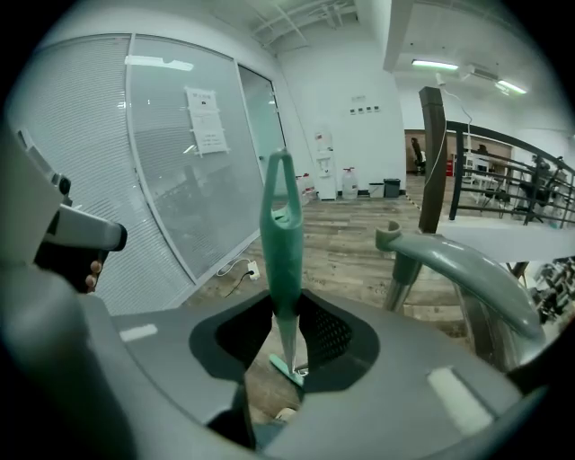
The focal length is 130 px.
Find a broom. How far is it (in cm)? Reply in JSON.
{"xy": [281, 233], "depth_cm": 8.0}
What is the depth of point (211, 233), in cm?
116.7
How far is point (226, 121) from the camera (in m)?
1.152
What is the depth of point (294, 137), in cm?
226.2
